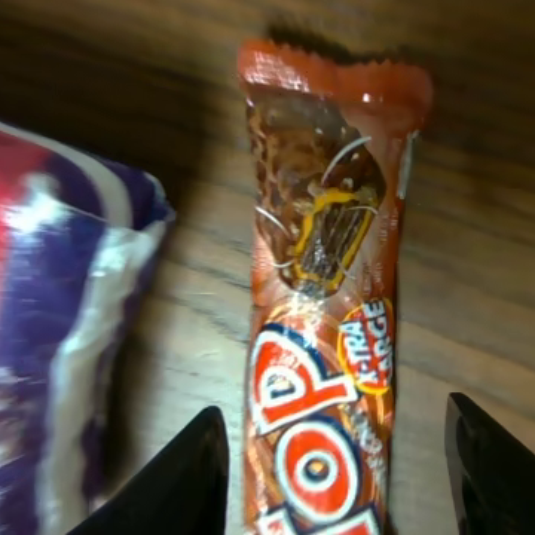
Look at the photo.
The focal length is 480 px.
The arm nudges the purple-red pack near (8, 225) directly toward the brown wrapper near (335, 116). In which image direction does the purple-red pack near (8, 225) move, right or left?
1. left
2. right
2
To push the brown wrapper near (335, 116) toward the purple-red pack near (8, 225), which side of the brown wrapper near (335, 116) does my hand go on, left or right, from the camera's view?
1. left
2. right
2
Going from the top of the image toward the bottom, which do you get to later: the purple-red pack near (8, 225) or the brown wrapper near (335, 116)?
1. the brown wrapper
2. the purple-red pack
2
